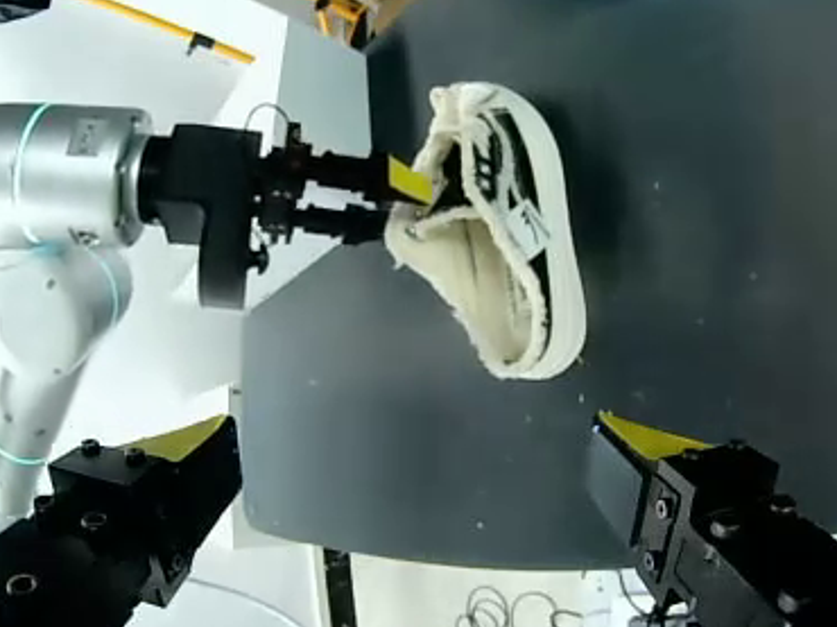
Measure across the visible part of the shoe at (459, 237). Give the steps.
Physical size ≈ 13.1 cm
Edges: (389, 249), (568, 220)
Size in pixels = √((568 − 389)² + (249 − 220)²) = 181 px
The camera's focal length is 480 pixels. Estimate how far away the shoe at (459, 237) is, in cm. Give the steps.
Depth = focal length × physical size ÷ size in pixels = 480 × 13.1 ÷ 181 = 34.7 cm
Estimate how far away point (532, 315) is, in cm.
30.0
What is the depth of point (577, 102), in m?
0.37
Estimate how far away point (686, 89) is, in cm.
29.2
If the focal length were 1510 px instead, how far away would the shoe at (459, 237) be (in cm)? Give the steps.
Depth = focal length × physical size ÷ size in pixels = 1510 × 13.1 ÷ 181 = 109.3 cm
